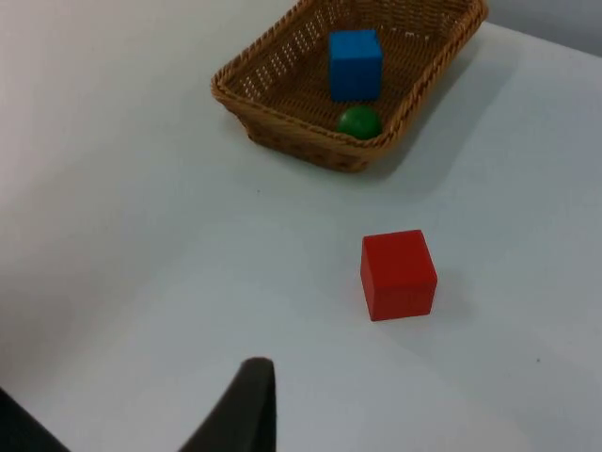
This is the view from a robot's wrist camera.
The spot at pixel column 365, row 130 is 52 mm above the table.
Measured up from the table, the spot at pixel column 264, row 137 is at 22 mm.
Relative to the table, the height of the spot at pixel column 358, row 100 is 20 mm.
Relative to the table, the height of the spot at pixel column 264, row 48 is 63 mm.
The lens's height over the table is 393 mm.
